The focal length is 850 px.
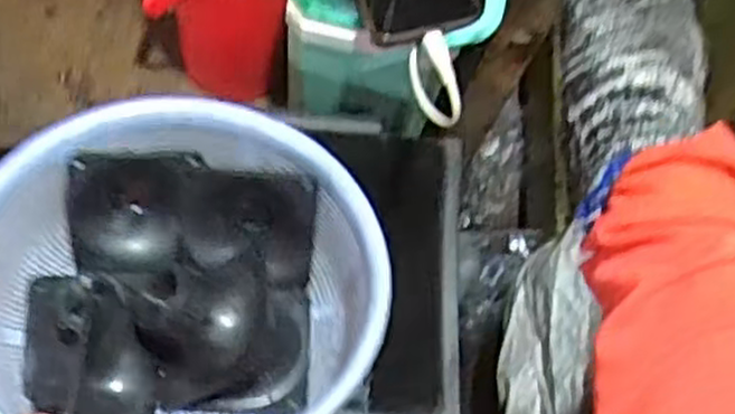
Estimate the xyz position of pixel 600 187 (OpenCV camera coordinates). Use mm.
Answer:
(110, -9, 427)

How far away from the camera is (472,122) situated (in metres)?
0.734

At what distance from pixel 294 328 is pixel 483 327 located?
60.7 centimetres

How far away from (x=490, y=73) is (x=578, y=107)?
27.2 cm

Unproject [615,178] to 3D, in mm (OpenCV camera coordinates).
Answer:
(115, -13, 421)

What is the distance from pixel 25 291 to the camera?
0.558 meters

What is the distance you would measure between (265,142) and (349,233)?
0.083 m

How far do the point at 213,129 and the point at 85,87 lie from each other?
0.241 meters

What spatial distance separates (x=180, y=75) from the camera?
0.775 m

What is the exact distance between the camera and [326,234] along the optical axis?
1.884ft

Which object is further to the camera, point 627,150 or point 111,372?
point 111,372

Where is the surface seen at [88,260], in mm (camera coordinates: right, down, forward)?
(-197, 37, 583)

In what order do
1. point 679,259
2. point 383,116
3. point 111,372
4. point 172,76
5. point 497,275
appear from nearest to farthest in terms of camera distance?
point 679,259
point 111,372
point 383,116
point 172,76
point 497,275

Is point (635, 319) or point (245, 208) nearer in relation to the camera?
point (635, 319)

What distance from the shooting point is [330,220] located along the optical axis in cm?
57.0

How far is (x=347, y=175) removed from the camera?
56.1 centimetres

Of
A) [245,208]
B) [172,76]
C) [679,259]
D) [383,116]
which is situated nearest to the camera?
[679,259]

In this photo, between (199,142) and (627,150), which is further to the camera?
(199,142)

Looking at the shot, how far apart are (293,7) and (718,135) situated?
12.35 inches

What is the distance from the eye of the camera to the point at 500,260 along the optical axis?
43.85 inches

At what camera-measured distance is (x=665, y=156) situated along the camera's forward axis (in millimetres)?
411

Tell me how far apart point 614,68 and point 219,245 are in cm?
27.9

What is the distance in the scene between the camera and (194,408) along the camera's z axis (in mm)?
533
